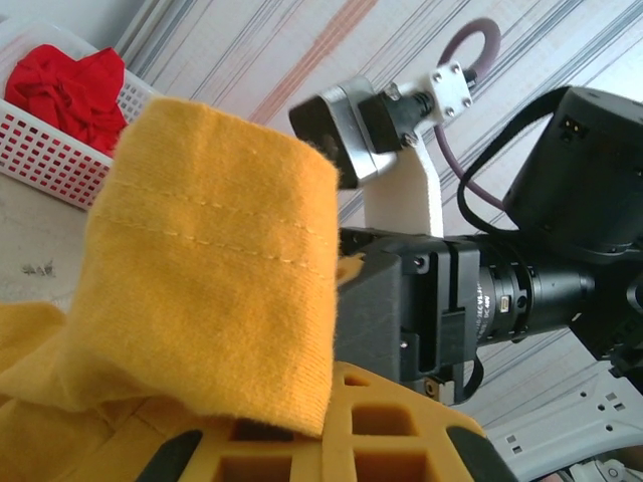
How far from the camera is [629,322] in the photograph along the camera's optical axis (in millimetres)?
190

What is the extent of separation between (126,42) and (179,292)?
2.623ft

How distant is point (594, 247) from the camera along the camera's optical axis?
0.545ft

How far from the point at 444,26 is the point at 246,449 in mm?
681

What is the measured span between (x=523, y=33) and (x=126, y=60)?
67.5 cm

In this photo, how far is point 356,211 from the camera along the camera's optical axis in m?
0.70

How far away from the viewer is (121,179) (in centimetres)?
6.7

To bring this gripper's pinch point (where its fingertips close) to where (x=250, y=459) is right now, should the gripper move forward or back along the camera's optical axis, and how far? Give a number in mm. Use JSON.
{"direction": "back", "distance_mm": 34}

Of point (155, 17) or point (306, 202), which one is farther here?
point (155, 17)

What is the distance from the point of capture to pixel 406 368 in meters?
0.12

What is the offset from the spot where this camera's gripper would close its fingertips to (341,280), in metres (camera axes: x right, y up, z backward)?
(0.006, 0.022, -0.023)

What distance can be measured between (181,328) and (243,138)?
0.110 ft

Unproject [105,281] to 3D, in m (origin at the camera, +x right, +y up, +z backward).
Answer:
(-0.034, -0.007, -0.063)

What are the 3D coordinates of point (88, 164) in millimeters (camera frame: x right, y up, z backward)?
(-248, 81, -421)

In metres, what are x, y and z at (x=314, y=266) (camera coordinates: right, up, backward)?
(0.000, -0.005, -0.066)

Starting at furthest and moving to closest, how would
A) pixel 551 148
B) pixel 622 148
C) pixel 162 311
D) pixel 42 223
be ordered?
pixel 42 223, pixel 551 148, pixel 622 148, pixel 162 311

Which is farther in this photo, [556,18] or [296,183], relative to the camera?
[556,18]

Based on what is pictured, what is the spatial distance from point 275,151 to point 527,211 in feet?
0.49

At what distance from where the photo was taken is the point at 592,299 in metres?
0.20

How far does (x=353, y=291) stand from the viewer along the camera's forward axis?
0.11 metres

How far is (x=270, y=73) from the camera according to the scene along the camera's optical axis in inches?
26.49

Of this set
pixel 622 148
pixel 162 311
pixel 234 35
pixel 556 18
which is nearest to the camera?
pixel 162 311

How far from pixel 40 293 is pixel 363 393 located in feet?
1.35

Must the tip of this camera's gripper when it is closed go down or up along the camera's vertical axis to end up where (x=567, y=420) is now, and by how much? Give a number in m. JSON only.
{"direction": "down", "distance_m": 0.149}

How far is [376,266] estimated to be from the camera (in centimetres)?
11.7

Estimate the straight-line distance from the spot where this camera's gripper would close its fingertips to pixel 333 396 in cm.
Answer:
2.1

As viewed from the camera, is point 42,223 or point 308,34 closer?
point 42,223
